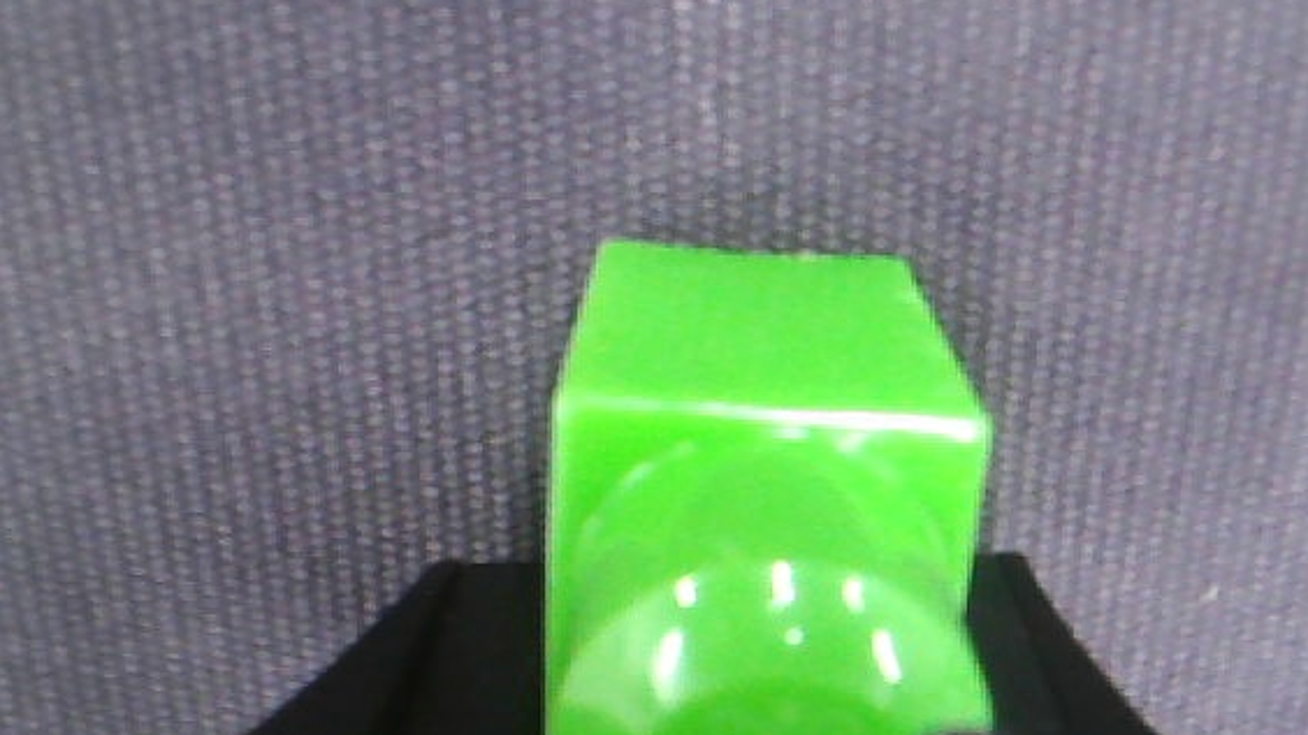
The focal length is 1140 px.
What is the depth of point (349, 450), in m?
0.124
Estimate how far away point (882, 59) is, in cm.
10.9
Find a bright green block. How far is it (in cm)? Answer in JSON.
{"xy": [773, 430], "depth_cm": 8.0}
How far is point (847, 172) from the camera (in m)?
0.113
